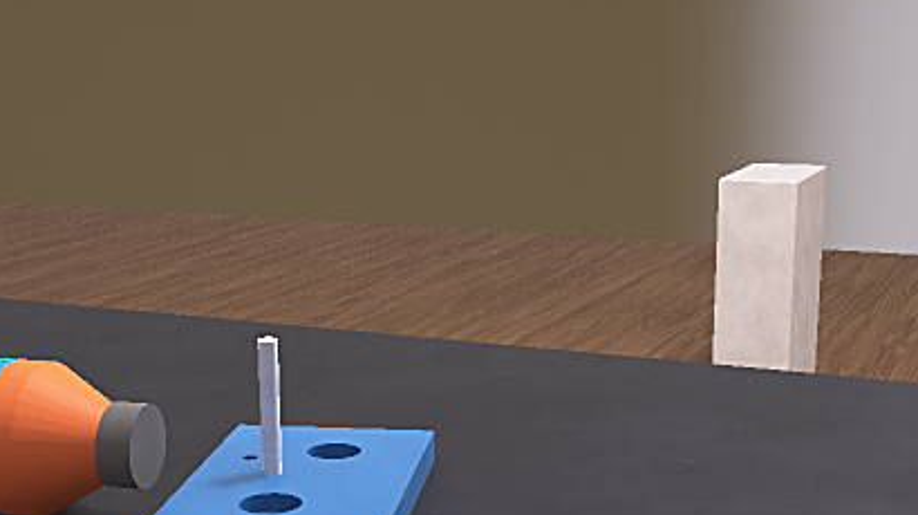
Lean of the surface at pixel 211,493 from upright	90 degrees
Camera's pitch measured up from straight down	80 degrees
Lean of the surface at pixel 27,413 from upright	32 degrees
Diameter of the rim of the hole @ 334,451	0.8 inches
